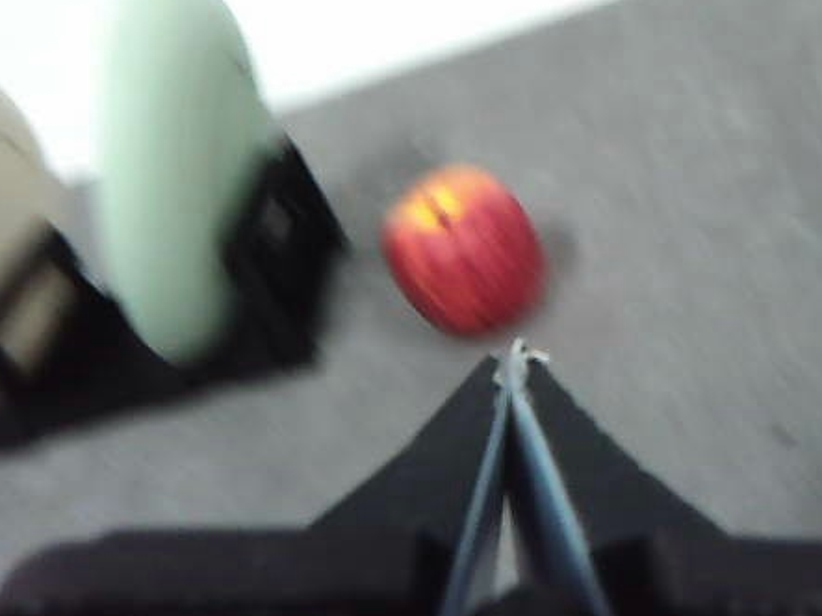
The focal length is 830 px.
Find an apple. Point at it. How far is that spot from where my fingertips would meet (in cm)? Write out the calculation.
Where the fingertips would meet: at (518, 372), depth ≈ 13.4 cm
Apple: at (464, 249), depth ≈ 37.7 cm
Forward = object depth − fingertip depth = 37.7 − 13.4 = 24.3 cm
Right of the fingertips ≈ -2.5 cm
Down from the fingertips ≈ -0.8 cm
Distance = √(forward² + right² + down²) = √(24.3² + (-2.5)² + (-0.8)²) = 24.4 cm
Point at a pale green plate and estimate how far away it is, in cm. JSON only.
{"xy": [175, 162], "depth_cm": 37.1}
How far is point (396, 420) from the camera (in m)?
0.38
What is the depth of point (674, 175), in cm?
47.6
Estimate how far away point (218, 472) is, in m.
0.40
